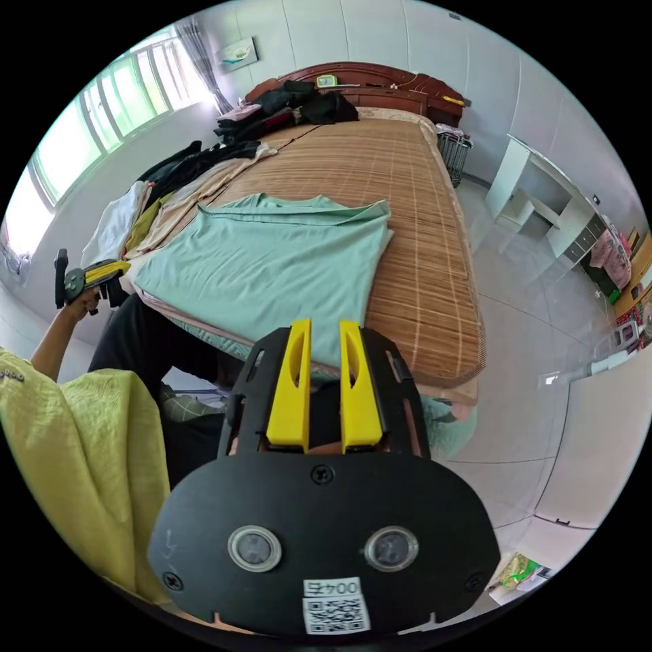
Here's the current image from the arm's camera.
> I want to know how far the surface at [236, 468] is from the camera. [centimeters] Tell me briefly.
About 4.4 cm from the camera.
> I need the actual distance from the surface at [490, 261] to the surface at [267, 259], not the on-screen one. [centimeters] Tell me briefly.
approx 150.5 cm
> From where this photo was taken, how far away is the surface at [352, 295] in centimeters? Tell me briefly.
26.3 cm from the camera.
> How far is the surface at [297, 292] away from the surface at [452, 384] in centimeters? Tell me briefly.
approx 26.5 cm
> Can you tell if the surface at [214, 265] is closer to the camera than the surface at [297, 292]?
Nope
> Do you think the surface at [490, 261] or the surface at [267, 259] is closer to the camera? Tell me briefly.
The surface at [267, 259].
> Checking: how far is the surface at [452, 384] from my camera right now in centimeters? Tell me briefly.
Approximately 22.7 cm.
